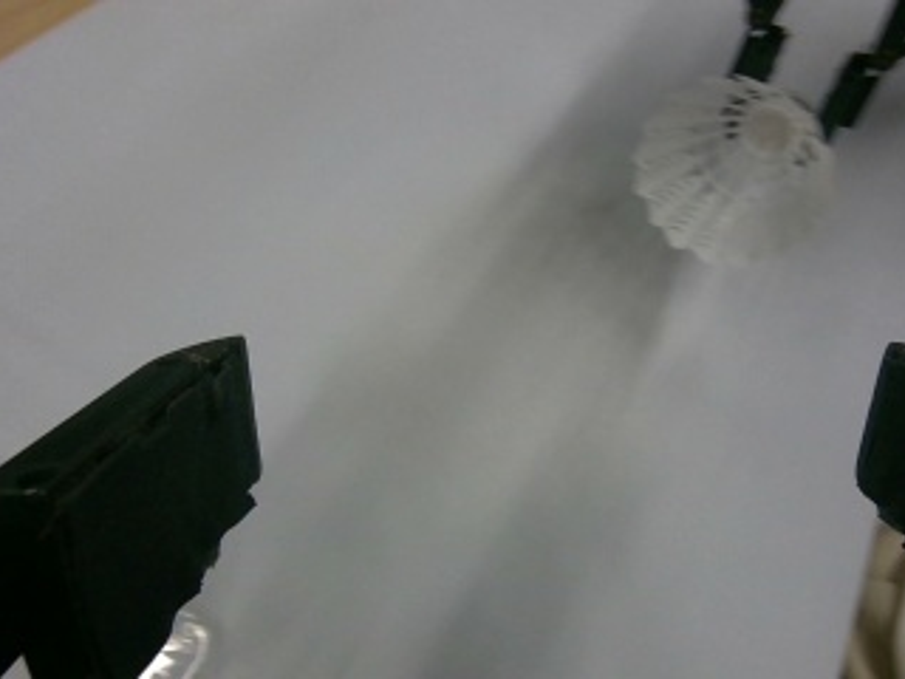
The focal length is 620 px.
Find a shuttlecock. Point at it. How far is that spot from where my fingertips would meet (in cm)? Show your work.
Where the fingertips would meet: pixel (553, 380), depth ≈ 11.4 cm
Shuttlecock: pixel (736, 157), depth ≈ 21.9 cm
Forward = object depth - fingertip depth = 21.9 - 11.4 = 10.5 cm
Right of the fingertips ≈ 7.5 cm
Down from the fingertips ≈ -7.3 cm
Straight-line distance = √(forward² + right² + down²) = √(10.5² + 7.5² + (-7.3)²) = 14.8 cm
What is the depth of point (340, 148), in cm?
32.3
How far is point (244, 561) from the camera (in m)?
0.22
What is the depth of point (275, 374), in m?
0.26
